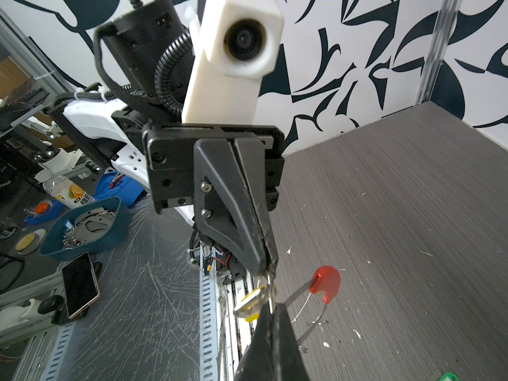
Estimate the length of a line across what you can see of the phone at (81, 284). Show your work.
Physical span ≈ 9.0 cm
Edge pixels: (64, 288), (97, 281)
Apparent span = √((97 - 64)² + (288 - 281)²) = 34 px
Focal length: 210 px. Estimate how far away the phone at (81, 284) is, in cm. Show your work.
Distance from the camera = focal length · physical span / apparent span = 210 · 9.0 / 34 = 55.6 cm
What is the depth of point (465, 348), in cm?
34.6
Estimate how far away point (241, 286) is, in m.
0.49
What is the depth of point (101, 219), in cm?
69.1
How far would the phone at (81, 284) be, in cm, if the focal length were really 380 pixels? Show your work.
Distance from the camera = focal length · physical span / apparent span = 380 · 9.0 / 34 = 100.6 cm
